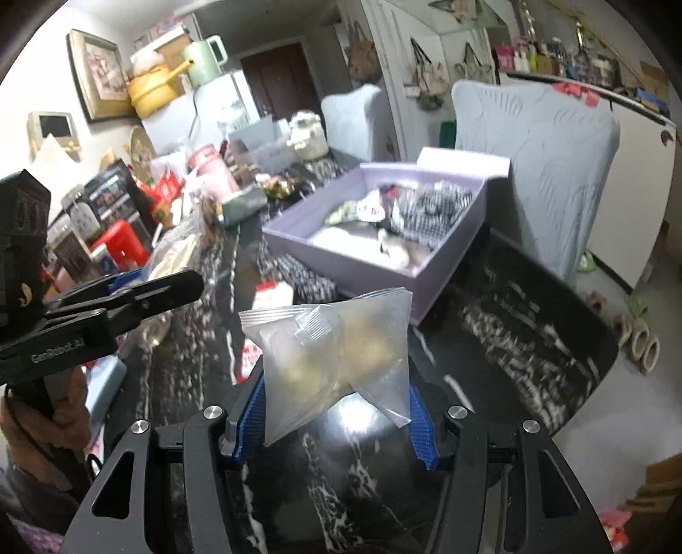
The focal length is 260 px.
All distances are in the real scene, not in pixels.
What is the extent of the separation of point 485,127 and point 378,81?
1858mm

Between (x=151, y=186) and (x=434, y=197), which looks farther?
(x=151, y=186)

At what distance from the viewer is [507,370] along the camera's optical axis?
173 millimetres

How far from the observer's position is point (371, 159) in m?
0.64

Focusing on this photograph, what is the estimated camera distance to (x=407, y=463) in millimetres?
148

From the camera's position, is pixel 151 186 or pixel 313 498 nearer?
pixel 313 498

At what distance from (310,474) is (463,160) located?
0.61 meters

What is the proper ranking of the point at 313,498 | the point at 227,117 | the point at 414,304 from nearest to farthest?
the point at 313,498
the point at 414,304
the point at 227,117

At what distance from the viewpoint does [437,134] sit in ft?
6.09

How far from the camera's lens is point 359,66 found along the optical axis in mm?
1652

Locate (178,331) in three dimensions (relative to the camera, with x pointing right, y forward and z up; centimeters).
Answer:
(-21.9, 31.7, -5.6)

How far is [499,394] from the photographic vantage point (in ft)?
0.53

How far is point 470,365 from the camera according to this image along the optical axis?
188mm

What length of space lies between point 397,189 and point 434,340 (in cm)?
24.0

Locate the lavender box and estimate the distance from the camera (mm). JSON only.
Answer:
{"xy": [371, 273], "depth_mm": 229}

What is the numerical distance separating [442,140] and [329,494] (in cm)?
231.4

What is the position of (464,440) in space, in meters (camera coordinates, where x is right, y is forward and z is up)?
(0.038, 0.061, -0.044)

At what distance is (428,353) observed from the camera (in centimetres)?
20.8

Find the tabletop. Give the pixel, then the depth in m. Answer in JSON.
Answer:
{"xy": [533, 324], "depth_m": 0.191}
